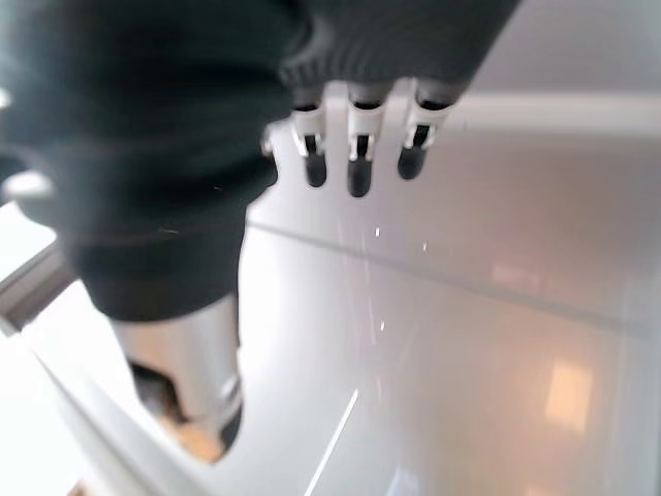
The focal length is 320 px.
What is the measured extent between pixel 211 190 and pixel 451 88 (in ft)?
0.295

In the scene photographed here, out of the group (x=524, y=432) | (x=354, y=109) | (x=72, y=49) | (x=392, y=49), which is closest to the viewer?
(x=72, y=49)

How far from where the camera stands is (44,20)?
1.67 inches

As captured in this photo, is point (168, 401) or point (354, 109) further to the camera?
point (354, 109)

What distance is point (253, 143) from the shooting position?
64mm

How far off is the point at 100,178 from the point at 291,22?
0.044 meters

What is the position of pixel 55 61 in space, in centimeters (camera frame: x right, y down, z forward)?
(-3.7, -2.9, 4.6)

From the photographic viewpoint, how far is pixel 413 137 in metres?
0.163

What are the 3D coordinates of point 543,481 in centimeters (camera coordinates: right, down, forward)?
(20.7, 19.7, 29.4)

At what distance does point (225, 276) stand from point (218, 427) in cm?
5.1

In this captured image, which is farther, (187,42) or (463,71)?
(463,71)

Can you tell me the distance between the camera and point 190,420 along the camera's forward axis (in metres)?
0.093

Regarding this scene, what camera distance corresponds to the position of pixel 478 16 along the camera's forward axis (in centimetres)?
7.1

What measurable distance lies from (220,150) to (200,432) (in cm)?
8.0

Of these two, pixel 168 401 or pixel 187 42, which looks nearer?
pixel 187 42

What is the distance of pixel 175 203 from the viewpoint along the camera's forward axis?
0.199 feet

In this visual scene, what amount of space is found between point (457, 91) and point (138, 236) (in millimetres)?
110

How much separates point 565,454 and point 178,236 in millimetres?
385

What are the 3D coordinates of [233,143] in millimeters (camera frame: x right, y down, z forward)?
(-15, -23, 62)

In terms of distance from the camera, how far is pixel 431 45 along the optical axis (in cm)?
7.3

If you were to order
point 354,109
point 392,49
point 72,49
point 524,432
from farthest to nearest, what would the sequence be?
point 524,432 → point 354,109 → point 392,49 → point 72,49

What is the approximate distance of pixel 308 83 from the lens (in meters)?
0.075

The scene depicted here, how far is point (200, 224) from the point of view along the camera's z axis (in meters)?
0.065
